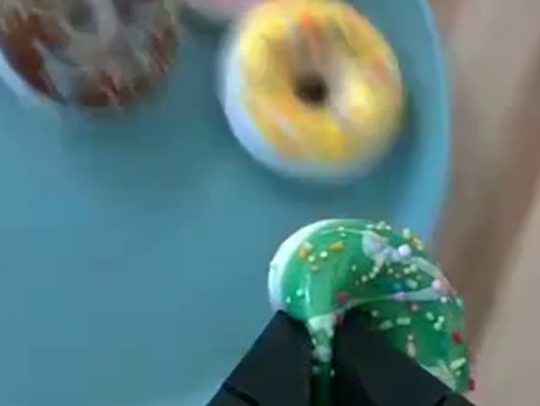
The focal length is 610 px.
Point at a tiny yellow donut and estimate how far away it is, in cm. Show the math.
Pixel: (310, 89)
Opposite edges: (221, 84), (401, 84)
Apparent span = 401 - 221 = 180 px
Real span ≈ 4.7 cm
Distance = focal length · real span / apparent span = 610 · 4.7 / 180 = 15.9 cm
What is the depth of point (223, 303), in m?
0.16
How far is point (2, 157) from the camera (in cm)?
15.3
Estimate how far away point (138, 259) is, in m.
0.15
